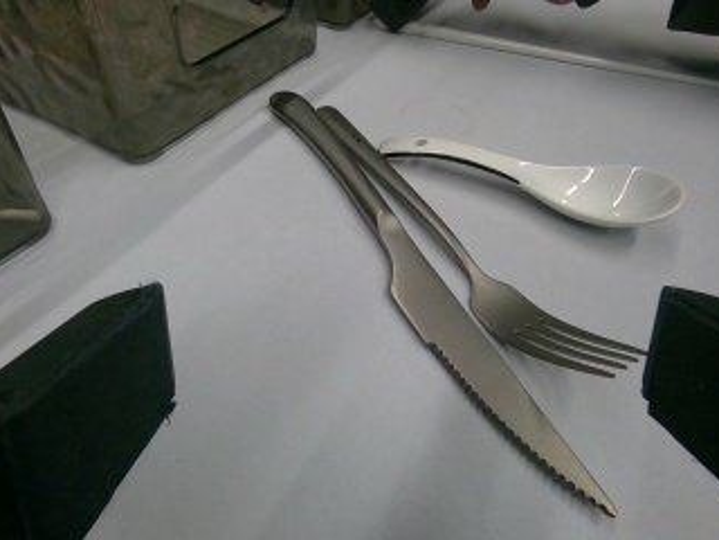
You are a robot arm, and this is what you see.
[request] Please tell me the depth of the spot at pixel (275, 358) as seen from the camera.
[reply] 16 cm
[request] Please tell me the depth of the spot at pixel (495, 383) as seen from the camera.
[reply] 16 cm
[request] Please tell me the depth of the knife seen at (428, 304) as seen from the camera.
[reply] 18 cm
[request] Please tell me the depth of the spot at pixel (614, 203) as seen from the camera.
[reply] 22 cm
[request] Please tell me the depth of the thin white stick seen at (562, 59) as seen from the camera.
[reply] 33 cm
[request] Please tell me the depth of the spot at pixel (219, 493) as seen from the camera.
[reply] 13 cm
